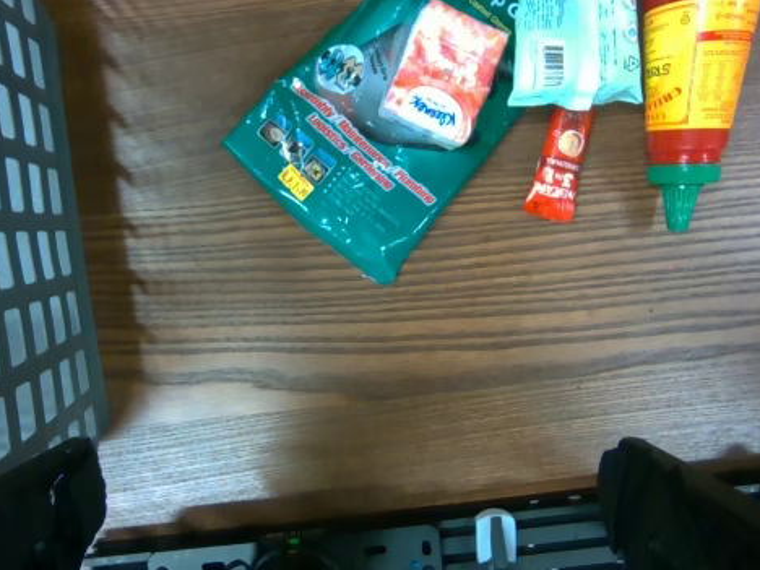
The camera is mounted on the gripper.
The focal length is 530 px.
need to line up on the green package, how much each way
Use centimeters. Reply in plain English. 1.0 centimetres right and 1.1 centimetres up, roughly.
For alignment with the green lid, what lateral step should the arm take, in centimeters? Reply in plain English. Close to 19.8 centimetres right.
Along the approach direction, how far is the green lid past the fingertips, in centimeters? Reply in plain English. 24.7 centimetres forward.
